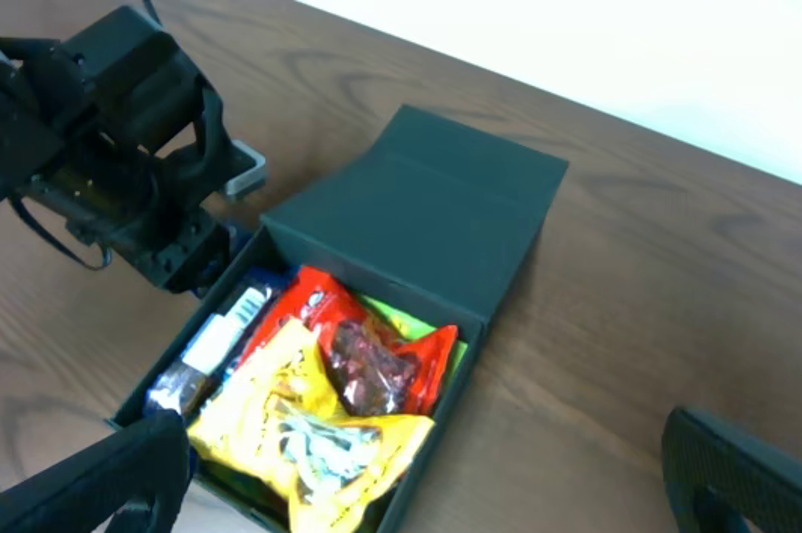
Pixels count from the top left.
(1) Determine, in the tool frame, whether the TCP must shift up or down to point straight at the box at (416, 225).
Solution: Down.
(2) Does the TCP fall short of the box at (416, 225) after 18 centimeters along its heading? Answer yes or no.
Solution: Yes.
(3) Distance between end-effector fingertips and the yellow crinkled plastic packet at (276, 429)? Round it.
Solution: 26 centimeters.
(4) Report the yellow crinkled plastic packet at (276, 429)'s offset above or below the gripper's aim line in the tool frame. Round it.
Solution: 16 centimeters down.
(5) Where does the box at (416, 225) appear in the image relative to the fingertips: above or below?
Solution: Above.
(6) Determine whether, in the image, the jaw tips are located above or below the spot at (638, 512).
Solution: Above.
